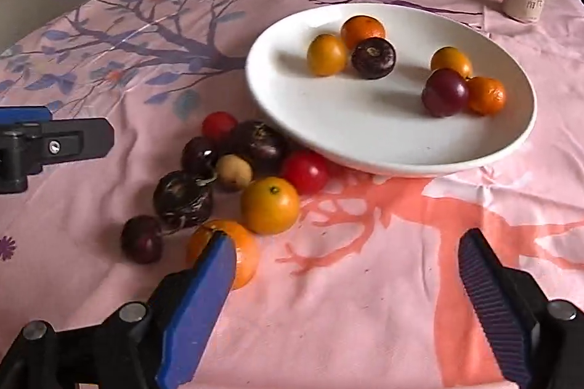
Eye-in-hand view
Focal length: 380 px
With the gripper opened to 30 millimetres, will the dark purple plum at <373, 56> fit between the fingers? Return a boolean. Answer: false
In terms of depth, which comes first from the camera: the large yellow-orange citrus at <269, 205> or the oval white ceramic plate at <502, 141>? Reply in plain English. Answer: Comparing the large yellow-orange citrus at <269, 205> and the oval white ceramic plate at <502, 141>, the smaller distance from the camera belongs to the large yellow-orange citrus.
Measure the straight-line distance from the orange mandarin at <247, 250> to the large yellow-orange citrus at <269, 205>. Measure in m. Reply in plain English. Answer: The actual distance between the orange mandarin at <247, 250> and the large yellow-orange citrus at <269, 205> is close to 0.029 metres.
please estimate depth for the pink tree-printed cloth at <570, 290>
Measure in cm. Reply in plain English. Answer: The range from the camera to the pink tree-printed cloth at <570, 290> is 20.1 centimetres.
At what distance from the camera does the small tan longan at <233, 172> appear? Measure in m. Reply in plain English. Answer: In this image, the depth of the small tan longan at <233, 172> is roughly 0.242 metres.
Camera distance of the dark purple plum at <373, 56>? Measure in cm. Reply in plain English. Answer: The dark purple plum at <373, 56> appears at a camera distance of 34.2 centimetres.
